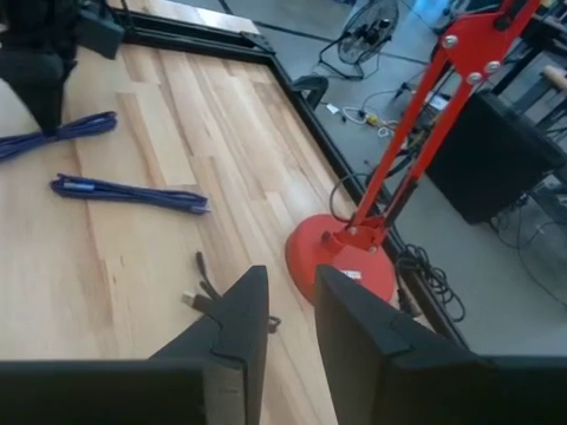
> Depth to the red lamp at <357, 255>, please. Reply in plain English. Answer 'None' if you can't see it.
In this image, the depth of the red lamp at <357, 255> is roughly 49.6 centimeters.
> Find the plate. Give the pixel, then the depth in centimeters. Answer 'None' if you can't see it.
None
